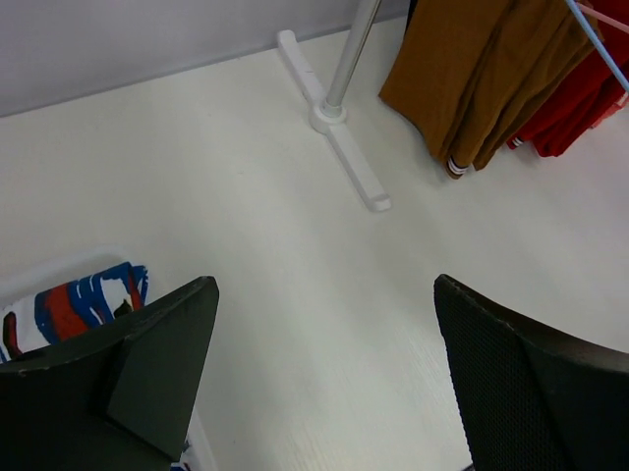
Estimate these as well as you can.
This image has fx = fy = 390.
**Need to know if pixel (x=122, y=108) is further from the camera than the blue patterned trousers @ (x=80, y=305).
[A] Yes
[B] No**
[A] Yes

